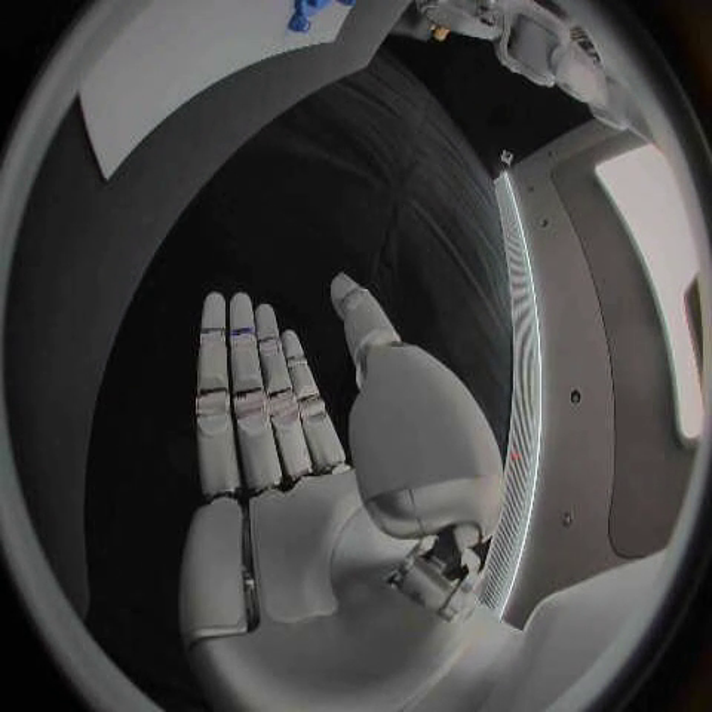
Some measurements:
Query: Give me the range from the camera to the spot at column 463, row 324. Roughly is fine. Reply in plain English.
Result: The distance between the lens and the spot at column 463, row 324 is 102 cm.
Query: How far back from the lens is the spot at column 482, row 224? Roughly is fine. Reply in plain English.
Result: The spot at column 482, row 224 is at a depth of 145 cm.
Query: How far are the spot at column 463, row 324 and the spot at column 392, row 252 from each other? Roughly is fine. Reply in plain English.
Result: The Euclidean distance from the spot at column 463, row 324 to the spot at column 392, row 252 measures 55 cm.
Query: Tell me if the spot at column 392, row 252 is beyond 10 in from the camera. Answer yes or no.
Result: yes
